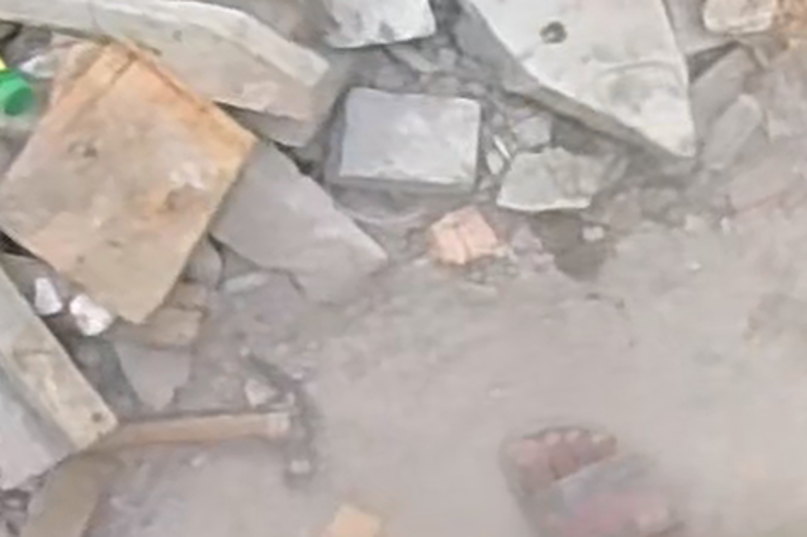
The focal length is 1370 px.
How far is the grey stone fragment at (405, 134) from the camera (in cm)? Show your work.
Edges: (333, 143), (480, 142)
Real size ≈ 12.4 cm
Size in pixels = √((480 - 333)² + (143 - 142)²) = 147 px
Depth = focal length · real size / size in pixels = 1370 · 12.4 / 147 = 115.6 cm
